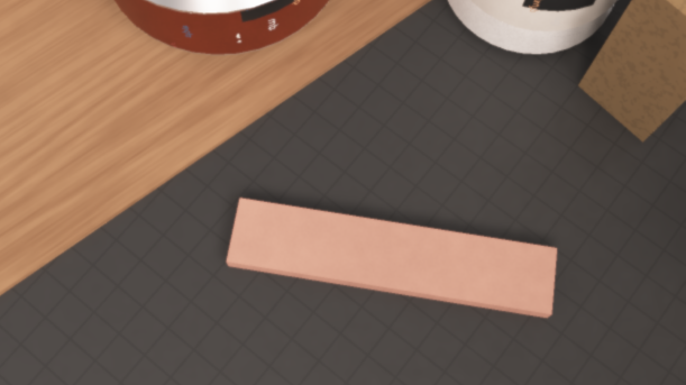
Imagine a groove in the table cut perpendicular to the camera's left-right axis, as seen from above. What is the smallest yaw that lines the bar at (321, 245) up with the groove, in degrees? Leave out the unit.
84
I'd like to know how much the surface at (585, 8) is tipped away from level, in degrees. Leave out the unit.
90
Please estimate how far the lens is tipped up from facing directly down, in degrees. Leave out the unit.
19
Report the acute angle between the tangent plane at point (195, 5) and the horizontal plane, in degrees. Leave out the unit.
45
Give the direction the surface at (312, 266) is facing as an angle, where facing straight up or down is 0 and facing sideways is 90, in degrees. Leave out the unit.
0
